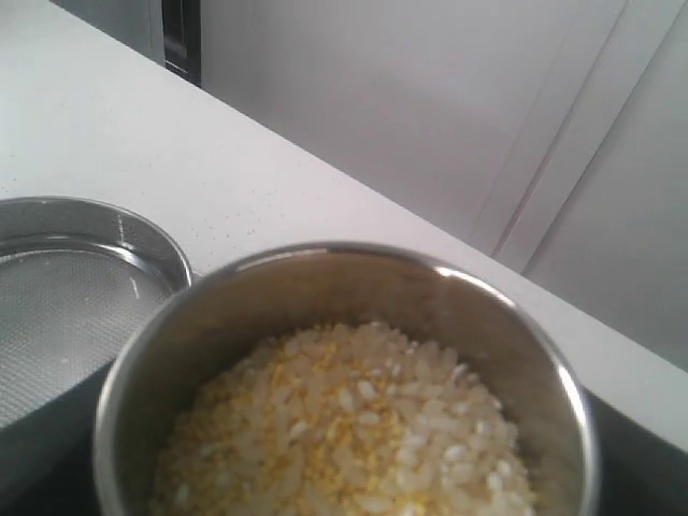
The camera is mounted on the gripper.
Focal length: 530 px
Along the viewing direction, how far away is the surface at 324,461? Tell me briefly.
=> The camera is separated from the surface at 324,461 by 7.3 centimetres.
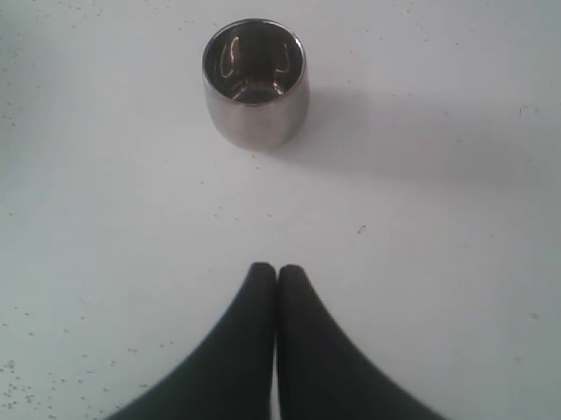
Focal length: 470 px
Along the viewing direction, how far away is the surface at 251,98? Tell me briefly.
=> The camera is separated from the surface at 251,98 by 36.3 centimetres.
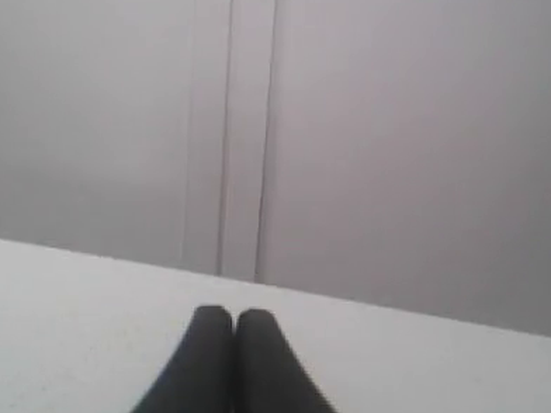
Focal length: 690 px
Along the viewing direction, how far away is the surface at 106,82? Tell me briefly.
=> The camera is separated from the surface at 106,82 by 107.8 centimetres.
